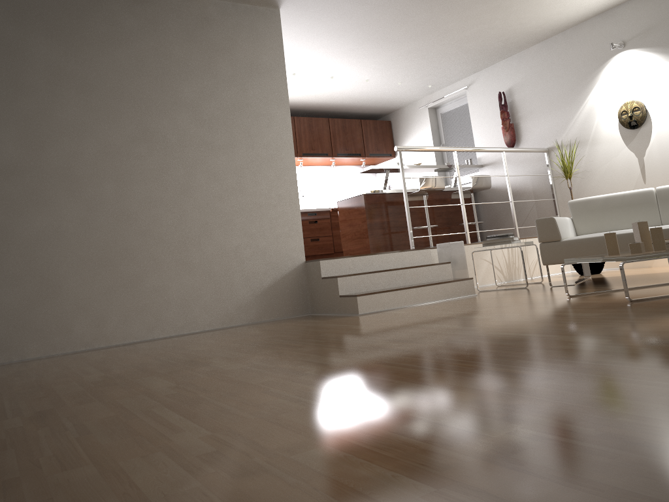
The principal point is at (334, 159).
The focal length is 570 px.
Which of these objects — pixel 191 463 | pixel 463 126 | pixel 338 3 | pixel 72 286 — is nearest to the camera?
pixel 191 463

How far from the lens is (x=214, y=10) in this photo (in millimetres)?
5036

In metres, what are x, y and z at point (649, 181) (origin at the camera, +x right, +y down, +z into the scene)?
(3.27, 0.23, 5.93)

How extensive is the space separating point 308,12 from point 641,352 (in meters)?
4.41

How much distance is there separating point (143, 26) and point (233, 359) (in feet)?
9.93

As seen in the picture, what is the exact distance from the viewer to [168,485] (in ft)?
3.62

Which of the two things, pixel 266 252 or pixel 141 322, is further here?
pixel 266 252

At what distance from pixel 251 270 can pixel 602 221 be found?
3117mm

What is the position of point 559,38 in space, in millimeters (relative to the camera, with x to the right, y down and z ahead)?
(2696, -1443, 6853)

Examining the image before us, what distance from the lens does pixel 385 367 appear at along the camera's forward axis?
2057 millimetres

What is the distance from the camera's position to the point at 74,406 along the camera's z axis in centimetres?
200

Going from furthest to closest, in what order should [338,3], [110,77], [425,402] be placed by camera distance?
[338,3] > [110,77] > [425,402]

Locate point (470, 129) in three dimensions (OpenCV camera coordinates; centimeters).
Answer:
(197, -43, 831)

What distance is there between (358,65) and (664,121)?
3.42 m

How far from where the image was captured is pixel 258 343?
3.23 meters

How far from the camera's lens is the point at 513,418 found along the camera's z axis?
1.28 meters

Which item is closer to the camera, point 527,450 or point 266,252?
point 527,450

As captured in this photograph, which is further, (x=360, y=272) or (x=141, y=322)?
(x=360, y=272)

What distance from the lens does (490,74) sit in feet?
25.6

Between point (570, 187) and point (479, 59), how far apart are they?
220 centimetres

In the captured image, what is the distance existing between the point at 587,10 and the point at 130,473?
21.0 ft

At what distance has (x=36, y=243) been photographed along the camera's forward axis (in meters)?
3.94

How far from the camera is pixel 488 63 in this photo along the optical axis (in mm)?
7672
